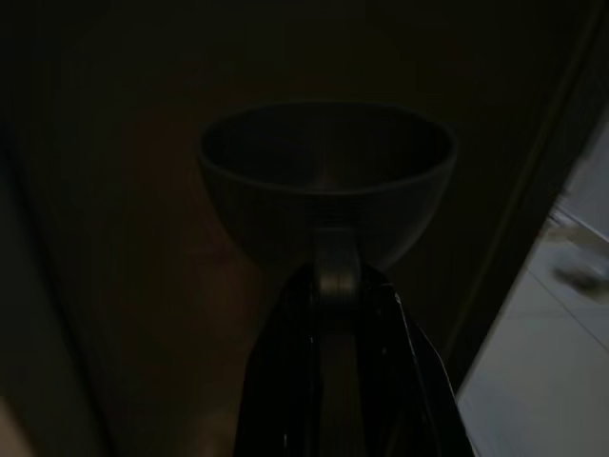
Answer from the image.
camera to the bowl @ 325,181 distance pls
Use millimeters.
about 192 millimeters
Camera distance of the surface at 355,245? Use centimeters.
about 10.2 centimeters
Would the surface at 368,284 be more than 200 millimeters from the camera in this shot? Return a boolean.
false
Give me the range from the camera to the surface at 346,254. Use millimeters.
about 97 millimeters
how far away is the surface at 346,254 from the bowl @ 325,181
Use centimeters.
about 10.0 centimeters
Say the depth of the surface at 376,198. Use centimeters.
about 10.4 centimeters
